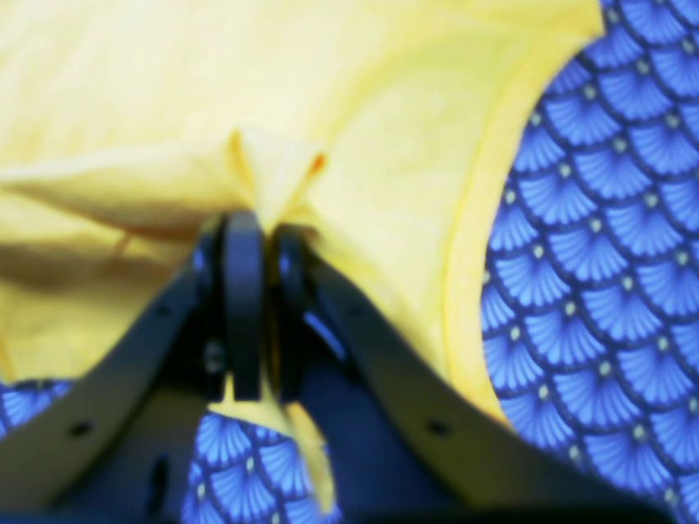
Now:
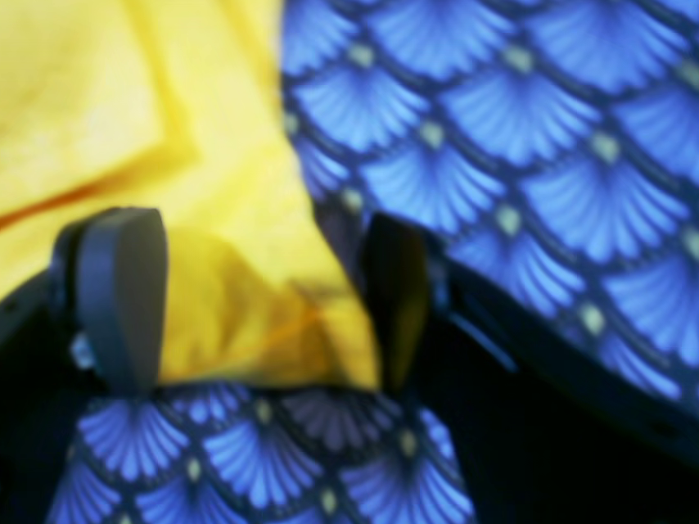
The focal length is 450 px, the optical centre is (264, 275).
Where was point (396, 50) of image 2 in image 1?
[554, 255]
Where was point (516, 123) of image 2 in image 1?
[610, 314]
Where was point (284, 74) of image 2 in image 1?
[488, 249]
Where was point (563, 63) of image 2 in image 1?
[640, 289]
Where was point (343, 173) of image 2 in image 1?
[510, 316]
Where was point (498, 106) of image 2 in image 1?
[602, 303]
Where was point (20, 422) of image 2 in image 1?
on the gripper
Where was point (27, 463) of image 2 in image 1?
on the gripper
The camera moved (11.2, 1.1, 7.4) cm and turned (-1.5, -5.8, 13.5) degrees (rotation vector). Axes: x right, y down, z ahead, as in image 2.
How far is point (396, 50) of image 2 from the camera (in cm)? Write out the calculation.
Same point in image 1: (554, 255)
Lens distortion: small
Corrected for the turn = (554, 255) rotated by (1.5, 5.8, -13.5) degrees = (608, 163)
Disparity in x = 608 - 396 = 212 px
Pixels from centre = 608 - 264 = 344 px
Depth = (focal length * move right - pixels from centre * move ahead) / disparity = (450 * 11.2 - 344 * 7.4) / 212 = (5040 - 2545.6) / 212 = 2494.4 / 212 = 11.8 cm
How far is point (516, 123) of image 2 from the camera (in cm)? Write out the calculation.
Same point in image 1: (610, 314)
Lens distortion: small
Corrected for the turn = (610, 314) rotated by (1.5, 5.8, -13.5) degrees = (687, 210)
Disparity in x = 687 - 516 = 171 px
Pixels from centre = 687 - 264 = 423 px
Depth = (focal length * move right - pixels from centre * move ahead) / disparity = (450 * 11.2 - 423 * 7.4) / 171 = (5040 - 3130.2) / 171 = 1909.8 / 171 = 11.2 cm
